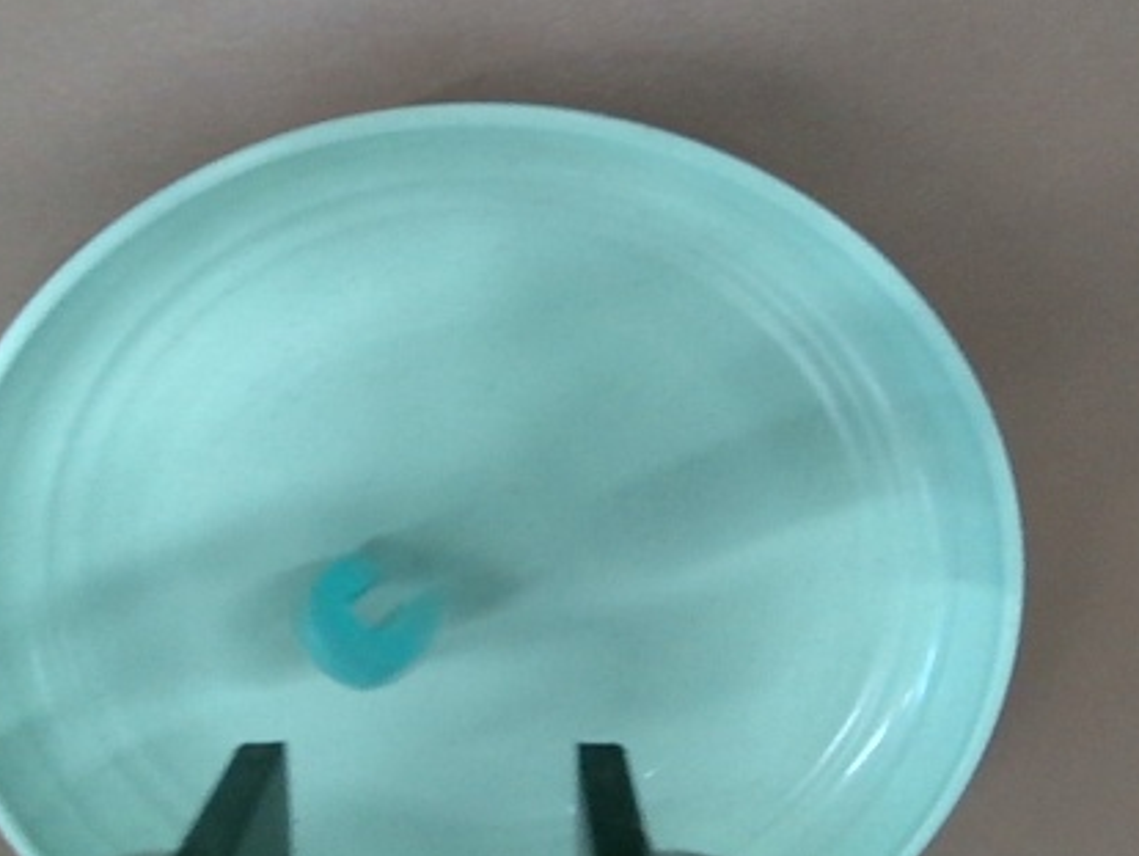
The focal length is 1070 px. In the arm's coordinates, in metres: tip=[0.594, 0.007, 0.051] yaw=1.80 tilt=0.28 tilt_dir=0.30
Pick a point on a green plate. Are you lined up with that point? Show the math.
Green plate: at (818, 444)
Going straight down, the gripper lands at: (437, 617)
Error right in the image ≈ 0.071 m
Error up in the image ≈ 0.038 m
Image right, in the arm's axes = (cos(yaw), sin(yaw)) = (cos(1.80), sin(1.80)) = (-0.227, 0.974)
Image up, in the arm's axes = (-sin(yaw), cos(yaw)) = (-0.974, -0.227)
Move = error right × image right + error up × image up = 0.071 × (-0.227, 0.974) + 0.038 × (-0.974, -0.227) = (-0.053, 0.061) m
Goal = tip + move = (0.594, 0.007) + (-0.053, 0.061) = (0.541, 0.068) m
Length of the move = √((-0.053)² + 0.061²) = 0.081 m
Lined up (within 0.02 m)? 0.081 ≥ 0.02, so no
